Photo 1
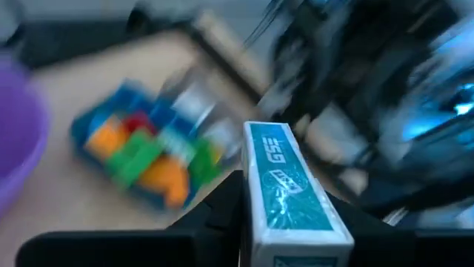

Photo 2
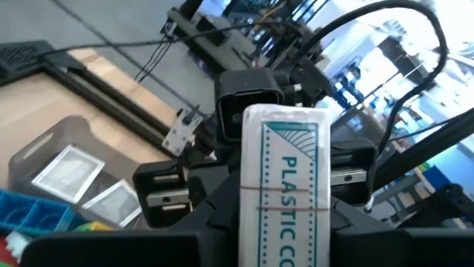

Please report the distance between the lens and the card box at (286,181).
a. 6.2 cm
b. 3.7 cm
a
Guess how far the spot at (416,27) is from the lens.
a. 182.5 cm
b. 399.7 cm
b
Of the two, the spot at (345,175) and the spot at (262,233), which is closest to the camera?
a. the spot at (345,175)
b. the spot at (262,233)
b
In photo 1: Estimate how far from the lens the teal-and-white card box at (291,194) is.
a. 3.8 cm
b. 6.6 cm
b
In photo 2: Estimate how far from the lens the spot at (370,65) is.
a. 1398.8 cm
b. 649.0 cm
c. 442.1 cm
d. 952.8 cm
c
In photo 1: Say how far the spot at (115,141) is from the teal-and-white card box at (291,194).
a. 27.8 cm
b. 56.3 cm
a
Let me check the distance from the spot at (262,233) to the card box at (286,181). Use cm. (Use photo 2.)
1.4 cm
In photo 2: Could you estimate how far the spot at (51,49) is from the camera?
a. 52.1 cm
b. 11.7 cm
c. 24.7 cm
a
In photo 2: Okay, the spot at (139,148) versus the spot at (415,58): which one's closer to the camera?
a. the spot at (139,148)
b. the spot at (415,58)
a
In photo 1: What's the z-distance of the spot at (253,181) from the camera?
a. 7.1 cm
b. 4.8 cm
a
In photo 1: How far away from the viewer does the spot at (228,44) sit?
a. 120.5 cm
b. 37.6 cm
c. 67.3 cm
c
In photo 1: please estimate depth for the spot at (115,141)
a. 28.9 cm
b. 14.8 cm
a
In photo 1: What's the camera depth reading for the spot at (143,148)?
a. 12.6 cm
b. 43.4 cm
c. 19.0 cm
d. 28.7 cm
d
